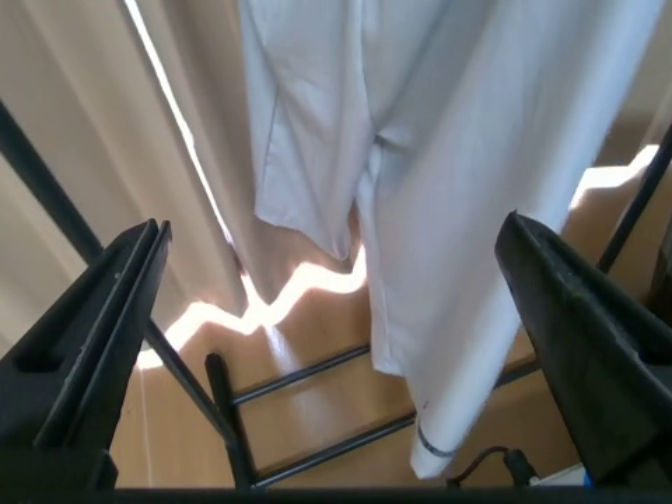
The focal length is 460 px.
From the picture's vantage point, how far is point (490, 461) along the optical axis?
2.513ft

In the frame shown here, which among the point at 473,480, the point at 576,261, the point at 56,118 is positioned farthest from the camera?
the point at 473,480

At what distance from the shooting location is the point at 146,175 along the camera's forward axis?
23.53 inches

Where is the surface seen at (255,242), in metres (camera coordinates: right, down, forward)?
(-0.133, -0.016, 0.744)

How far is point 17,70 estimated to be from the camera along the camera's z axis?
46.8 cm

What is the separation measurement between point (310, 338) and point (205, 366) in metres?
0.21

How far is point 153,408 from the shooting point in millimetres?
833

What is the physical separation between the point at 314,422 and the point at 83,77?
0.63m

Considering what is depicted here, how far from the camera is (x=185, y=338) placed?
0.91 meters

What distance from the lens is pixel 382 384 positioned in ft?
2.72

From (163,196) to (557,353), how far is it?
1.955 feet

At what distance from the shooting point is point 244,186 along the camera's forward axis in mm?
664

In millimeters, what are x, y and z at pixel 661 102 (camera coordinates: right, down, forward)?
(578, -266, 848)

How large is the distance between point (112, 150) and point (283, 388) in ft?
1.67

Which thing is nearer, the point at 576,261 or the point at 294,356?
the point at 576,261

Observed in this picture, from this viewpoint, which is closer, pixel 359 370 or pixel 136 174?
pixel 136 174

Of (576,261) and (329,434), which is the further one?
(329,434)

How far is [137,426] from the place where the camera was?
0.81 meters

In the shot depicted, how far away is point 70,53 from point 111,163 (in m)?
0.15

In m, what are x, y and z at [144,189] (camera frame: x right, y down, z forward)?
(-0.267, -0.088, 0.615)

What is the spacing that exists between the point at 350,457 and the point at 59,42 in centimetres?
71.5

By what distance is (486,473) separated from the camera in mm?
756

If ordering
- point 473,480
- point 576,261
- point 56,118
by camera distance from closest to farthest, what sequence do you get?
point 576,261 → point 56,118 → point 473,480
